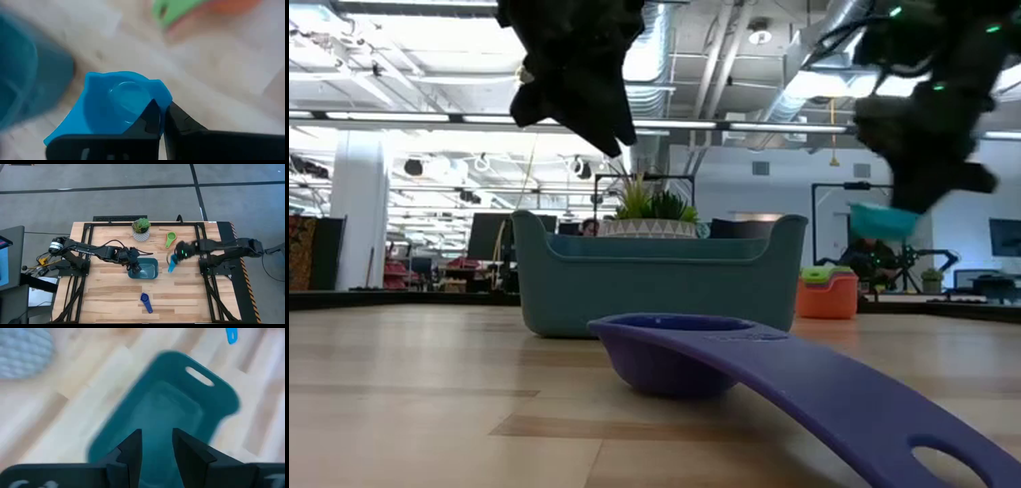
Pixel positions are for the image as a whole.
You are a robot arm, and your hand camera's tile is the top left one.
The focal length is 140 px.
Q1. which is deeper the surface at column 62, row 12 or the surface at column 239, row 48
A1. surface at column 62, row 12

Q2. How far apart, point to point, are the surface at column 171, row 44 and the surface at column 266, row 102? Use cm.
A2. 14.2

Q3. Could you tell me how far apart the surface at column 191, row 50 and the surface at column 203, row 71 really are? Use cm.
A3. 3.3

